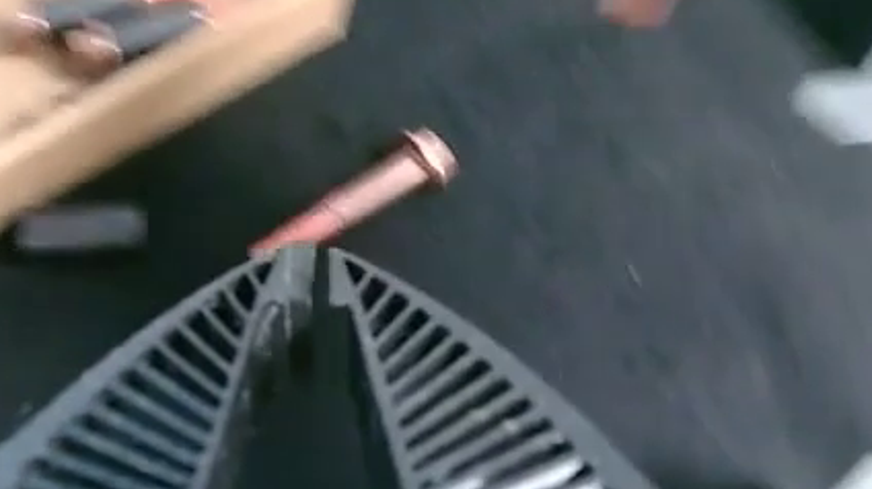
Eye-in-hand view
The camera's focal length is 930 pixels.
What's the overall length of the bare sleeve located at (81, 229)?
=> 4.2 centimeters
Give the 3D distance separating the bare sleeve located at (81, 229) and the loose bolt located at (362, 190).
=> 9.6 centimeters
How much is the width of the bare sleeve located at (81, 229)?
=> 1.7 centimeters
